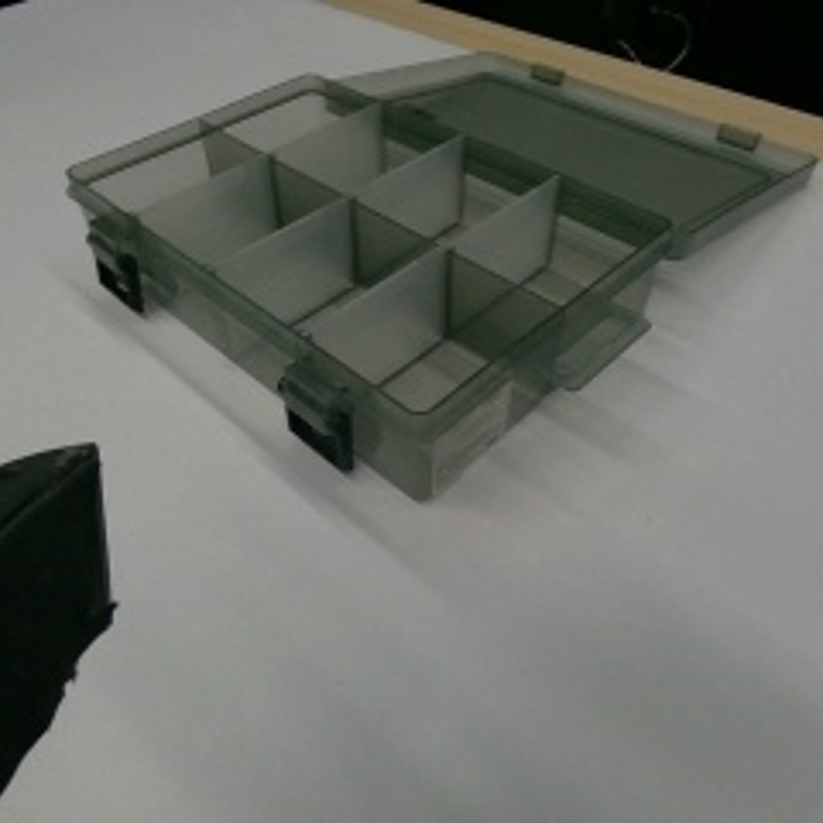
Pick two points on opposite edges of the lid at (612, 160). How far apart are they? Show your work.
True size ≈ 20.4 cm
Edges: (357, 75), (757, 209)
Size in the image = sqrt((757 - 357)^2 + (209 - 75)^2) = 422 px
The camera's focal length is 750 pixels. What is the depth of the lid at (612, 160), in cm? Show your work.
Depth = focal length * true size / size in the image = 750 * 20.4 / 422 = 36.3 cm
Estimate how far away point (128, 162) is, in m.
0.307
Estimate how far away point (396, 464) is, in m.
0.221
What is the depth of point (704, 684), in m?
0.185
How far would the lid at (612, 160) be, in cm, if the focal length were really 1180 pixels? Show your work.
Depth = focal length * true size / size in the image = 1180 * 20.4 / 422 = 57.0 cm
